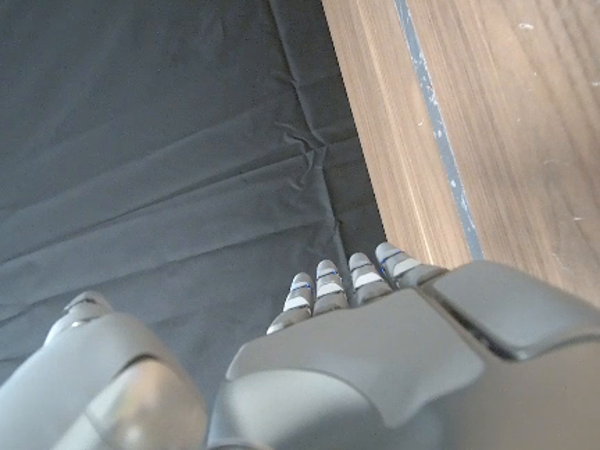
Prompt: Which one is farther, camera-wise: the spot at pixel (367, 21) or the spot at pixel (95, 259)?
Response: The spot at pixel (95, 259) is deeper.

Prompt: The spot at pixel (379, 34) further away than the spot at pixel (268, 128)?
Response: Nope.

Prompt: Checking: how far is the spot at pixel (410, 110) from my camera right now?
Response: About 29.1 centimetres from the camera.

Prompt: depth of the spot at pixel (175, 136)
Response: 54.3 centimetres.

